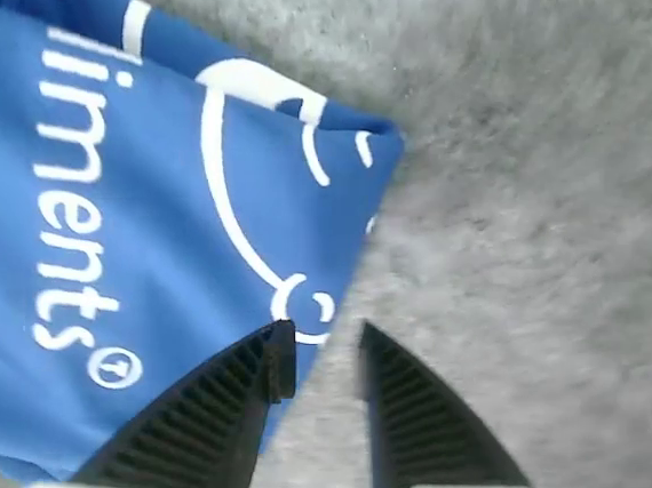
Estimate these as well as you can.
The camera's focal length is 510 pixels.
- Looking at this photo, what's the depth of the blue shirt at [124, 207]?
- Depth: 13.9cm.
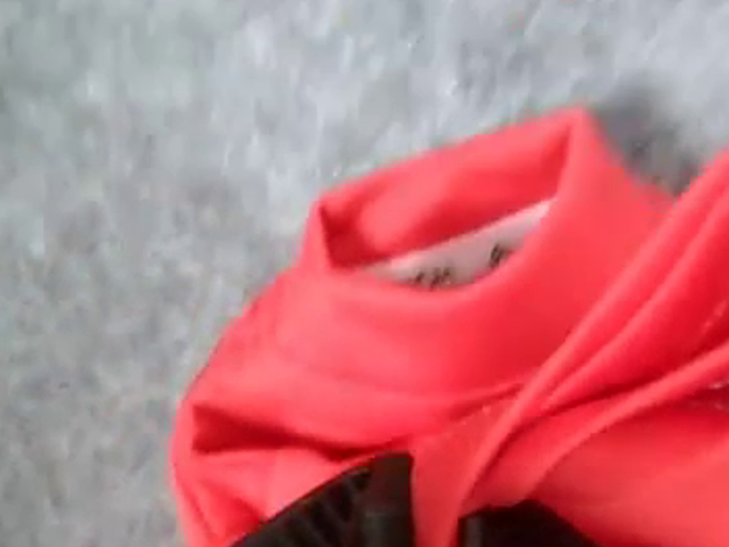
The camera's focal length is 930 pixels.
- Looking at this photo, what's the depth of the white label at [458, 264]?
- Depth: 15.3cm.
